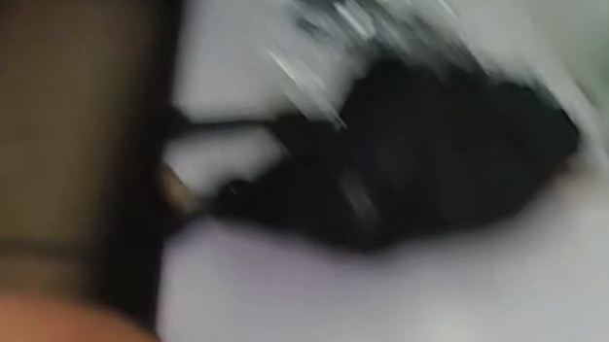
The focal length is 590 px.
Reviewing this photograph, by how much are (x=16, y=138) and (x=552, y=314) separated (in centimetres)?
161.8

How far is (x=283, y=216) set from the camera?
38.4cm

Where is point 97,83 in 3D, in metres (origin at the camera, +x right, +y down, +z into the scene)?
(-0.565, -0.241, 1.610)

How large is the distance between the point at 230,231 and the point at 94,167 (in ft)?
4.922

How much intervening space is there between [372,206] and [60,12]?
1.381 meters

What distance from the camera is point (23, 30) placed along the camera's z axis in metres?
1.549

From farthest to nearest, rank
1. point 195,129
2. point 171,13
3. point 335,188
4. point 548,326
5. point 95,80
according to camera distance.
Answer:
point 95,80 > point 171,13 > point 195,129 > point 548,326 > point 335,188

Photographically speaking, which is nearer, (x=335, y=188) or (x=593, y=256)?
(x=335, y=188)

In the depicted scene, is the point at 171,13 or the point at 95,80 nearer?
the point at 171,13

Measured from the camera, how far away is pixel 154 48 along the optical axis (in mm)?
1504

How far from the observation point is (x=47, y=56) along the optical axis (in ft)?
5.177

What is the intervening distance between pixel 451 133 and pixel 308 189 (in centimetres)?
9.5

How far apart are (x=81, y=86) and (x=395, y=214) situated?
144.4 cm

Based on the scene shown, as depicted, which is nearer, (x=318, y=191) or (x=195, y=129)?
(x=318, y=191)

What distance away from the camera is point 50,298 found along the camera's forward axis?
0.320 meters

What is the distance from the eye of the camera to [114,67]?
5.158 feet

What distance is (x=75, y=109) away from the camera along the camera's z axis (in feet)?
5.431

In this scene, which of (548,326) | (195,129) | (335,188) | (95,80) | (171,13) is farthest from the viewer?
(95,80)

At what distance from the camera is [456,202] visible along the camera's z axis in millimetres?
365

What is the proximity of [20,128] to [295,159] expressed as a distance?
1.520 metres

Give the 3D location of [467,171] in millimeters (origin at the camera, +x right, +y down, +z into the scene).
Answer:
(98, 0, 356)

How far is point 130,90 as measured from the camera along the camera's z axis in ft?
5.279

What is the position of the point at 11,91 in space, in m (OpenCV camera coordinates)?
(-0.810, -0.219, 1.627)
